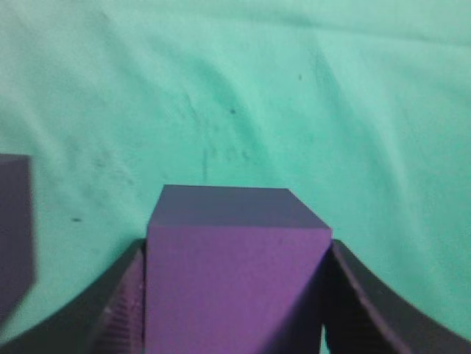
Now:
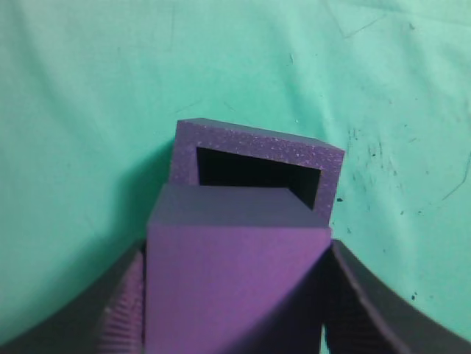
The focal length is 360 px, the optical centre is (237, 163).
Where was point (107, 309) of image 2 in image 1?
on the gripper
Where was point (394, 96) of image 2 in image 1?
[108, 98]
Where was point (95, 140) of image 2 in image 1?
out of view
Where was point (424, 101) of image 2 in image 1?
[142, 99]
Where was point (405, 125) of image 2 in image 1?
[128, 128]
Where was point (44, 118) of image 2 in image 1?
out of view
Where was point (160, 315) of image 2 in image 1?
moved
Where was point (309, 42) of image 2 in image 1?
out of view
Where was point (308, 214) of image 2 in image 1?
moved
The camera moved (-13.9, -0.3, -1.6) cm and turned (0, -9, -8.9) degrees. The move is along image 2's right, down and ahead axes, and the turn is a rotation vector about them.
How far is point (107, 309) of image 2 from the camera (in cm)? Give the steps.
Match in image 1: it moves with the camera, so can't triangulate
Estimated depth ≈ 7.9 cm
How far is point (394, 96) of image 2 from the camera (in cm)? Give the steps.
Match in image 1: (108, 98)
Lens distortion: small
With the camera's turn undone = (108, 98) rotated by (0, 9, 8.9) degrees = (180, 86)
Parallax in x = 180 − 394 = -214 px
Pixels from centre = 180 − 237 = -57 px
Depth = (focal length × move right − pixels from centre × move ahead) / parallax = (360 × (-13.9) − (-57) × (-1.6)) / (-214) = (-5004 − 91.2) / (-214) = -5095.2 / (-214) = 23.8 cm
